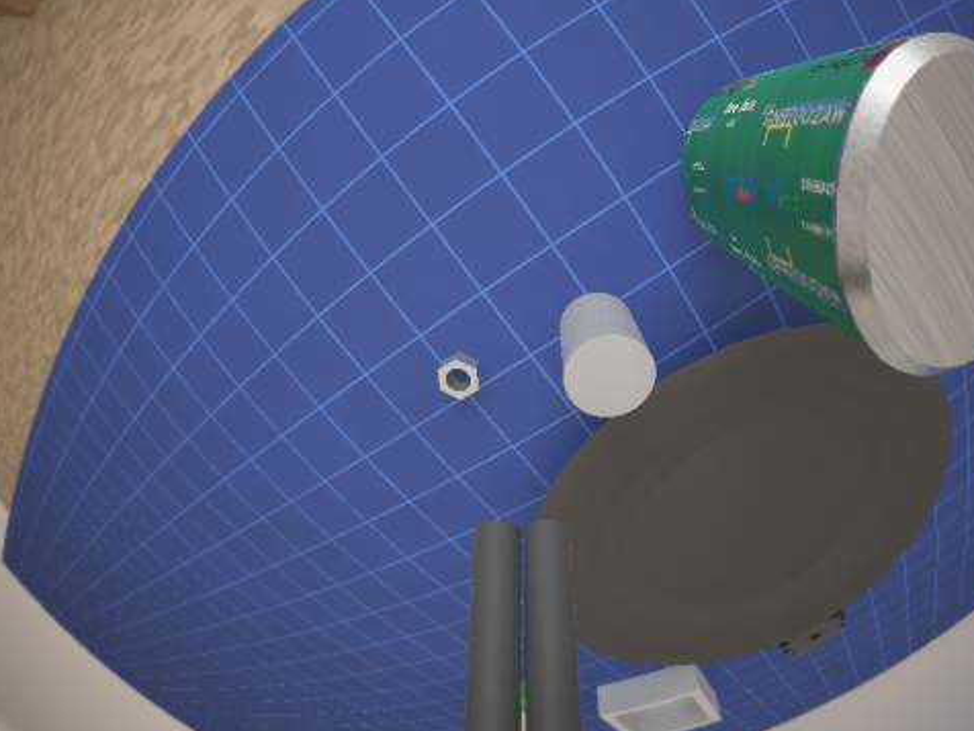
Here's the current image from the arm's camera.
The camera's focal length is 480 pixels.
Measured sideways from the fingers, the position of the tray at (653, 695) is 95 millimetres to the right.
Relative to the jaws, the side-to-side position of the can at (882, 193) is 62 millimetres to the right.
Distance from the claw tips to the plate at (749, 496) is estimated at 161 millimetres.
To bring the tool in line with the surface at (340, 566), nudge it left.
The gear at (815, 635) lies ahead of the gripper tips, along the gripper axis, by 7 millimetres.
With respect to the gripper tips, the lateral displacement of the cylinder at (604, 357) is 26 millimetres to the right.
Relative to the gripper, the gear at (815, 635) is on the right.
